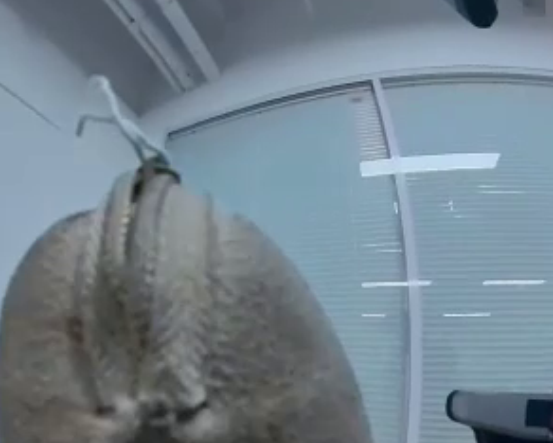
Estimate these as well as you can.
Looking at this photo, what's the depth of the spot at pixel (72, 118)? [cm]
132.8 centimeters, roughly.
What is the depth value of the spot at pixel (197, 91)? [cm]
About 175.1 centimeters.
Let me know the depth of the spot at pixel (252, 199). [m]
1.213 meters from the camera.
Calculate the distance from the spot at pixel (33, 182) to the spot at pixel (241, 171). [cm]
It's about 93.7 centimeters.
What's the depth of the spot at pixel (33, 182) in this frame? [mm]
Estimated at 1034 millimeters.
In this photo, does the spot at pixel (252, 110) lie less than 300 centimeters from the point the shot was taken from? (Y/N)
Y
